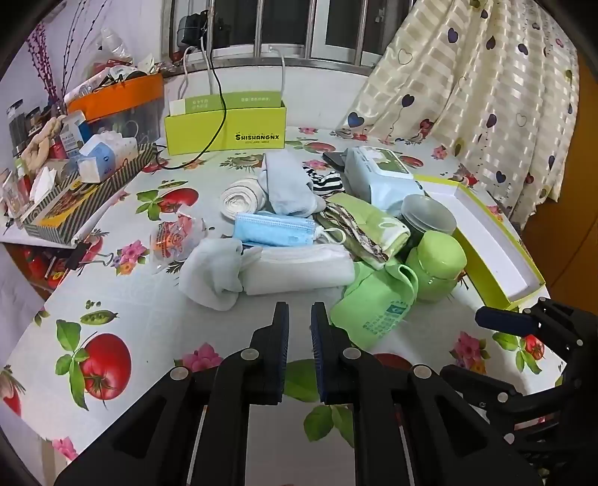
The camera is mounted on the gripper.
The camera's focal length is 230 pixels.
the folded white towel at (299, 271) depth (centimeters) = 20.3
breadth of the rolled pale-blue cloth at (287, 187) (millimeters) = 49
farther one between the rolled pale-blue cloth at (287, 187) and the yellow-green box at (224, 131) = yellow-green box
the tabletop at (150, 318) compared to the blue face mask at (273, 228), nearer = tabletop
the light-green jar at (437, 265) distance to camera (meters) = 0.171
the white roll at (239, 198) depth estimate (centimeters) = 24.6
